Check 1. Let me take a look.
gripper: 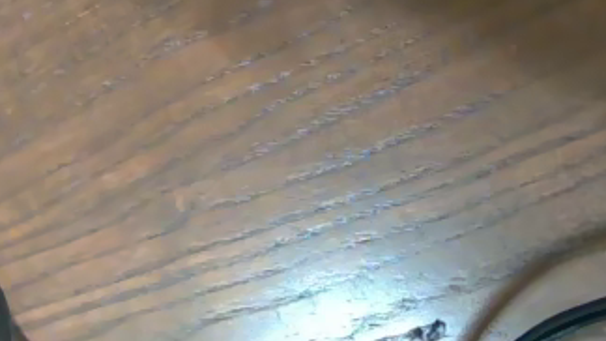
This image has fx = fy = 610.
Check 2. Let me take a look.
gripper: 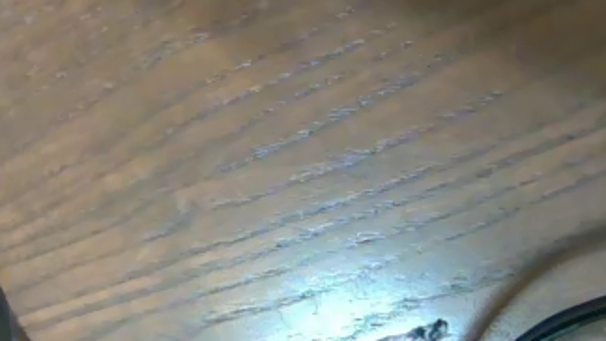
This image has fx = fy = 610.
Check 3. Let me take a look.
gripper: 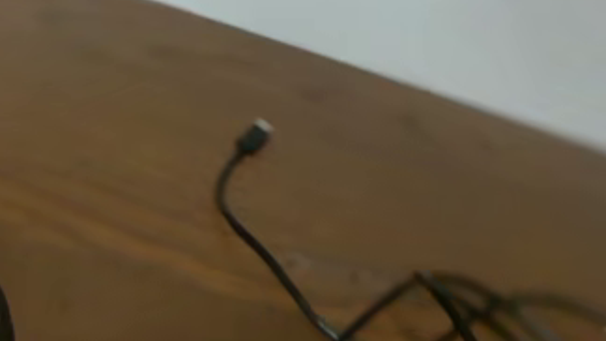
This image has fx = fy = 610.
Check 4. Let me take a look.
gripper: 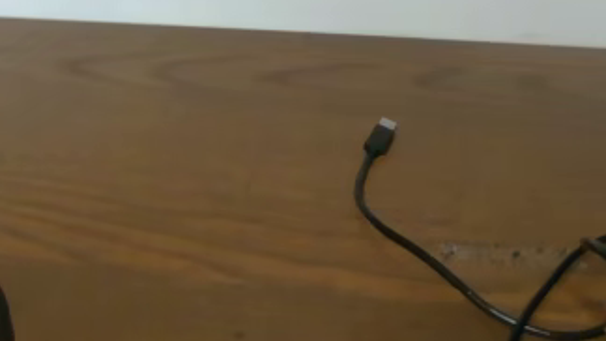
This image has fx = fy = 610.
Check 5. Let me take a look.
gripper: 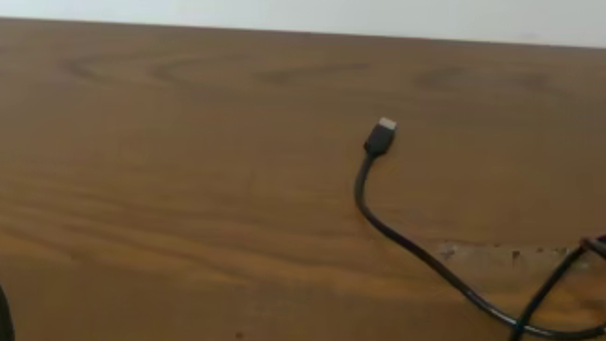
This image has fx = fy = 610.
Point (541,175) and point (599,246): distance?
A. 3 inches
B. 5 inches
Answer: A
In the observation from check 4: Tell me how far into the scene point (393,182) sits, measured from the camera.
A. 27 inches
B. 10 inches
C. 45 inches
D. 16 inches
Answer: D
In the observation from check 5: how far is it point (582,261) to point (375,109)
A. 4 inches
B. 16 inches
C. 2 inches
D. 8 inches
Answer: D
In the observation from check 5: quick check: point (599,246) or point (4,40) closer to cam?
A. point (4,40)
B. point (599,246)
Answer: B
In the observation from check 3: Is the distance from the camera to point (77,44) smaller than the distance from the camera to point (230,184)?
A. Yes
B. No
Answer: B
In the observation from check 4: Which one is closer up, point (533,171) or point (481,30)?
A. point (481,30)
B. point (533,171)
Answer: B
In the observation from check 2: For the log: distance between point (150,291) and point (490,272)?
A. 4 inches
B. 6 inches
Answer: A
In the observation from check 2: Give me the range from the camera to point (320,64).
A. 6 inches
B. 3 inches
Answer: A
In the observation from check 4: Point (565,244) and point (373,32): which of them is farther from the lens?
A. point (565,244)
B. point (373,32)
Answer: B
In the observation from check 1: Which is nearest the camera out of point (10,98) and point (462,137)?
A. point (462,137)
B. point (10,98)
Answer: A
